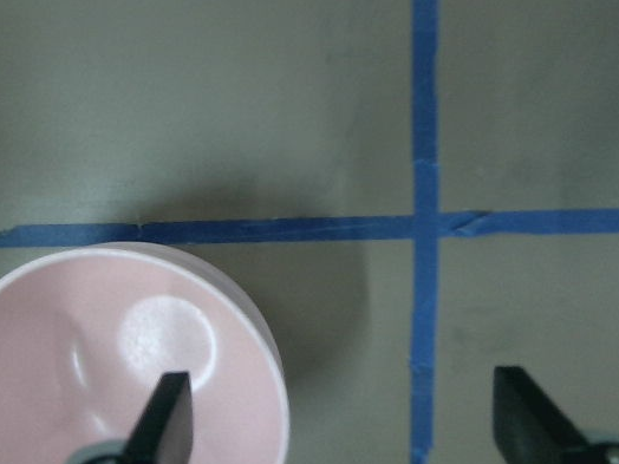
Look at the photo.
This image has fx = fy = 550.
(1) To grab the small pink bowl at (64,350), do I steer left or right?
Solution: left
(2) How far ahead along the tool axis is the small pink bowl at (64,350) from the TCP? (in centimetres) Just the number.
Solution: 7.1
